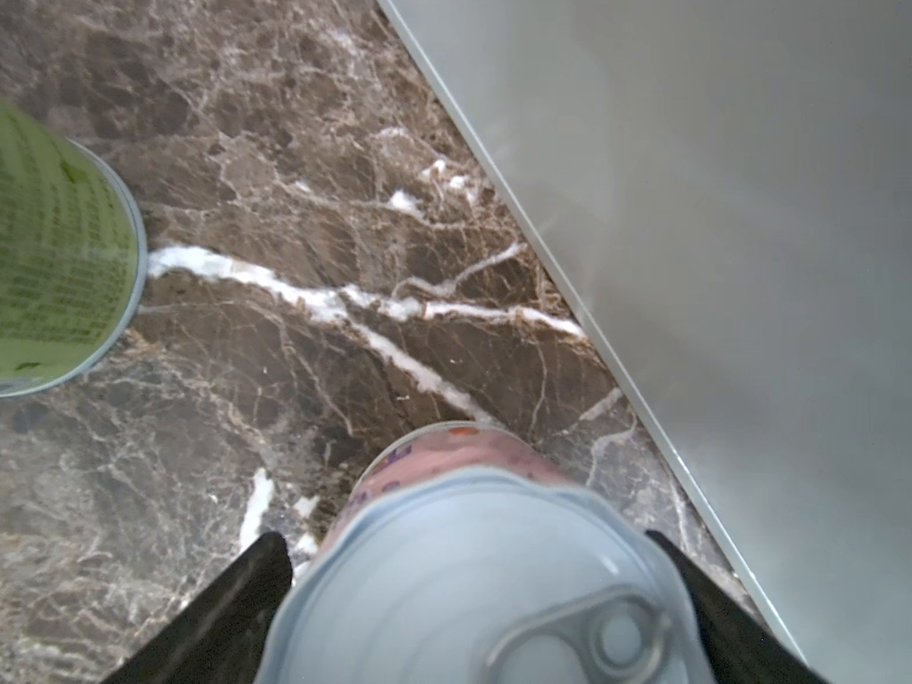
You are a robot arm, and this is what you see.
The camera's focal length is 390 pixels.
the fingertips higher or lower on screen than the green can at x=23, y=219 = lower
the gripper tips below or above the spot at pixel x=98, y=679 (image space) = above
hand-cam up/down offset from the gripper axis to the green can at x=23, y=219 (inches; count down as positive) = -2.8
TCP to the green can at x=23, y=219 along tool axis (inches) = 1.0
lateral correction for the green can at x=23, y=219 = left
